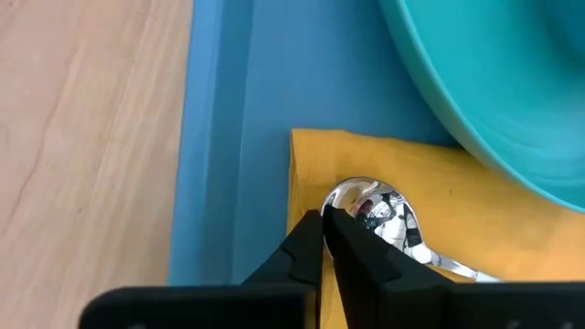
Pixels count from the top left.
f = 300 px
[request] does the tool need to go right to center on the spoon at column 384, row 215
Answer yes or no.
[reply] yes
